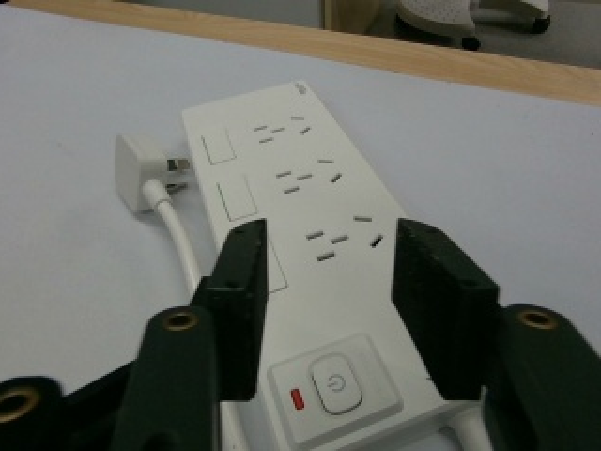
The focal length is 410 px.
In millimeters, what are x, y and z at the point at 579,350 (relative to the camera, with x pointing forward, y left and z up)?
(61, -42, -19)

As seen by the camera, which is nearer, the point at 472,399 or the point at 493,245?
the point at 472,399

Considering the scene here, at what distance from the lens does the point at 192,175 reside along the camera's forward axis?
24.9 centimetres

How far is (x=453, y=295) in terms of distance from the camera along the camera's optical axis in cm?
7.4

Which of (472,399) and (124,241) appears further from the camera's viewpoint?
(124,241)

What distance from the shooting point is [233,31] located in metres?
0.432

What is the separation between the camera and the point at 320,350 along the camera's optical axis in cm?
14.4

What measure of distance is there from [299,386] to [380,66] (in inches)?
12.01

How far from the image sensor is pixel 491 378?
0.228 feet

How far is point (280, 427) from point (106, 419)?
0.243 feet

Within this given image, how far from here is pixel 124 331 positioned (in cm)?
18.1

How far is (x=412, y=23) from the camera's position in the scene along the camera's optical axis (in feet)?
5.232

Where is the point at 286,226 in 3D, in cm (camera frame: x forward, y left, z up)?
(18.3, 0.6, 0.0)

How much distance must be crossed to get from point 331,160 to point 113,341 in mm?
133

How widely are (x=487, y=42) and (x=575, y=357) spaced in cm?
181.9

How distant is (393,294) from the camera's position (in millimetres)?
106

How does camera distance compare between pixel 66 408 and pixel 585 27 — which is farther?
pixel 585 27

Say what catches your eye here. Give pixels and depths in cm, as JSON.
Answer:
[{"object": "power button", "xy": [337, 384], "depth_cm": 13.4}]
